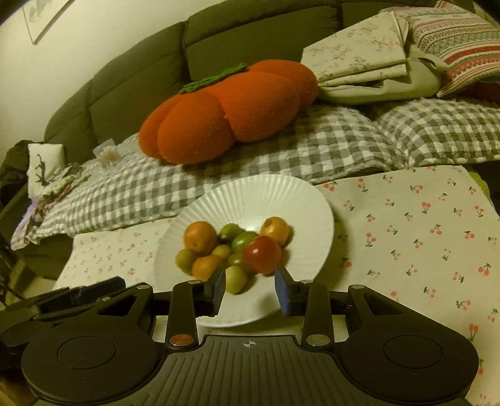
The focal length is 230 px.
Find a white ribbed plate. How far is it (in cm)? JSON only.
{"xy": [250, 194], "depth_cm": 31.6}
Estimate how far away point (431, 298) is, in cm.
15.6
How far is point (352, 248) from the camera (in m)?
0.233
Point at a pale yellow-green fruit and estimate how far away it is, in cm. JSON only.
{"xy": [234, 279], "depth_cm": 21.8}
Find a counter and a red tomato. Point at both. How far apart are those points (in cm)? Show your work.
Counter: pixel (406, 225), depth: about 22.3 cm
Red tomato: pixel (261, 253), depth: about 21.6 cm
Offset in the image plane: about 16.9 cm
Depth offset = 22.3 - 21.6 = 0.7 cm
Straight-line distance = sqrt(offset in the image plane^2 + depth offset^2) = sqrt(16.9^2 + 0.7^2) = 16.9 cm
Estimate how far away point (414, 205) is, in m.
0.232
